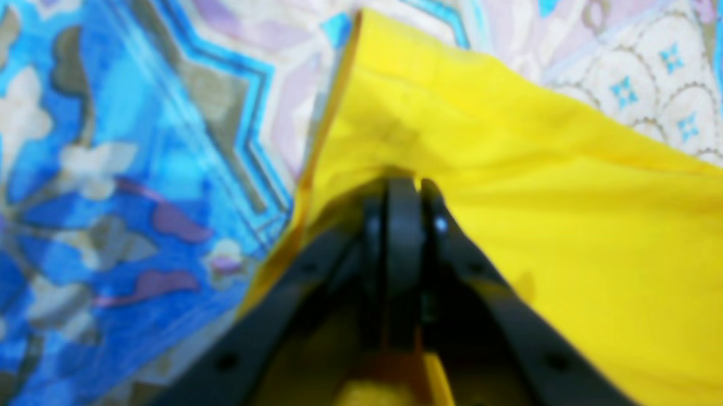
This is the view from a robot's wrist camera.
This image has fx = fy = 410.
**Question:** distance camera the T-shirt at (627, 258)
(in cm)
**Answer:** 13.2

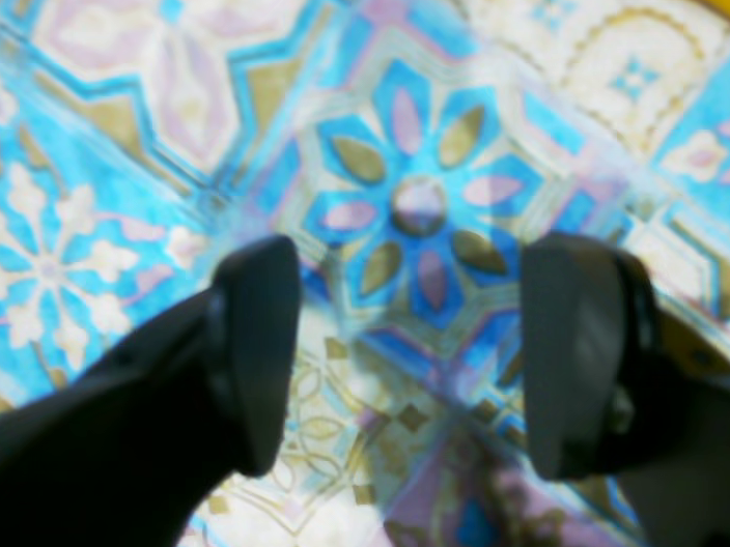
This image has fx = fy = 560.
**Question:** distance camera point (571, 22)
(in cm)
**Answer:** 14.3

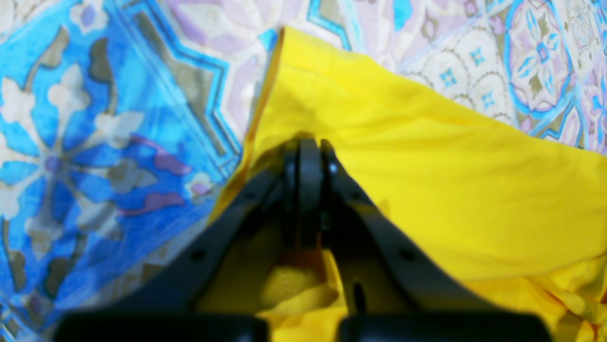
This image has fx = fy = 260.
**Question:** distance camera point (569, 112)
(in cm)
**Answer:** 19.9

